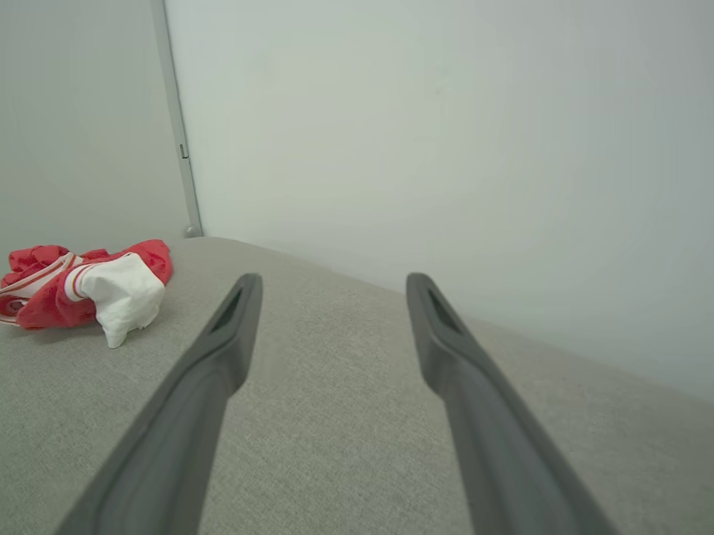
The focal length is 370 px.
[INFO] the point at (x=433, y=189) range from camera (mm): 601
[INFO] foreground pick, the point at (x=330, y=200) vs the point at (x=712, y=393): point at (x=712, y=393)
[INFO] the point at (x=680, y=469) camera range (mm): 274
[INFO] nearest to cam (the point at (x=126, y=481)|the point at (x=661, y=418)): point at (x=126, y=481)
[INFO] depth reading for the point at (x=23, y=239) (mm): 647
